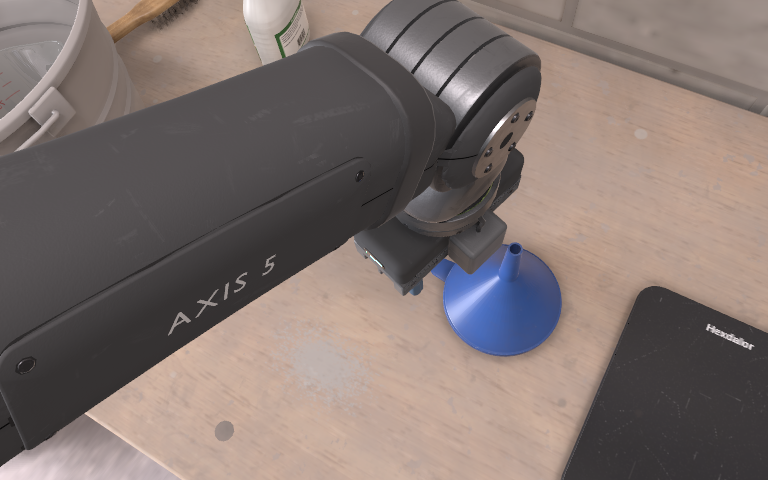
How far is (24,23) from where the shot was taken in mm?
604

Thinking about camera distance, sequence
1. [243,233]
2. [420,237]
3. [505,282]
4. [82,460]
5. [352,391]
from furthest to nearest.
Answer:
[82,460] > [352,391] > [505,282] > [420,237] > [243,233]

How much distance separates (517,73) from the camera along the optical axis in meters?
0.237

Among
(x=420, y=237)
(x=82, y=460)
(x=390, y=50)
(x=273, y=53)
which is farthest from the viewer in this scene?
(x=82, y=460)

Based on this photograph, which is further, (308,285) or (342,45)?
(308,285)

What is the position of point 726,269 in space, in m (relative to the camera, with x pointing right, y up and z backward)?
(0.336, -0.029, -0.586)

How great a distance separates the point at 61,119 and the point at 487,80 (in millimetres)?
349

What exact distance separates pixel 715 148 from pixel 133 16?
704mm

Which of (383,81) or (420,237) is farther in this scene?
(420,237)

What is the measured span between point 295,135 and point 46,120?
33.8 centimetres

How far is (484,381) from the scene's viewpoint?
562 millimetres

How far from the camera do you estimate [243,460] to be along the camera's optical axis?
1.807 ft

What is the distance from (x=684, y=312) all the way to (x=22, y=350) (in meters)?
0.559

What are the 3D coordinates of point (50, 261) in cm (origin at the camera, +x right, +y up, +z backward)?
(-7.2, -0.5, -12.9)

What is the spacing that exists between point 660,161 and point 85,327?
633 mm

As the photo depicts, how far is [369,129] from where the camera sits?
0.193 m

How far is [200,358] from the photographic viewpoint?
59.5cm

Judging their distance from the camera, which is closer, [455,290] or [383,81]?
[383,81]

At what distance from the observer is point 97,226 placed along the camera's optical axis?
0.448ft

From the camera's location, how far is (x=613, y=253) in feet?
1.979

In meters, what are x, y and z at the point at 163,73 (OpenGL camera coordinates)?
(-0.279, 0.210, -0.755)

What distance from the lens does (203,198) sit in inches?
6.05

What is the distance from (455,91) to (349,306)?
39.8 centimetres
